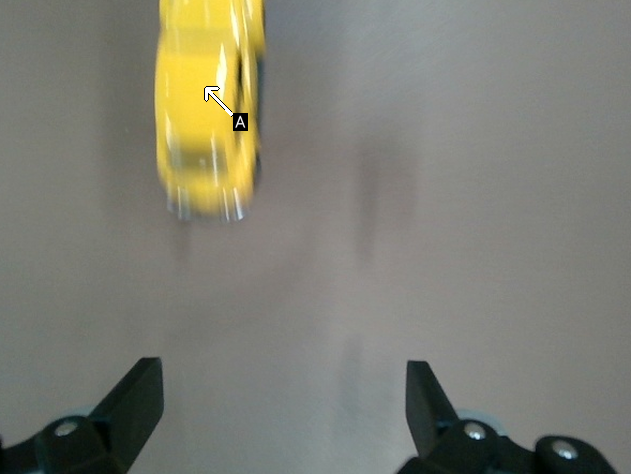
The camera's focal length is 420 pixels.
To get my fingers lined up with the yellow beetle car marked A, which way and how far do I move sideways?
0.030 m left

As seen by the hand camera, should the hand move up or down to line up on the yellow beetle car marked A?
up

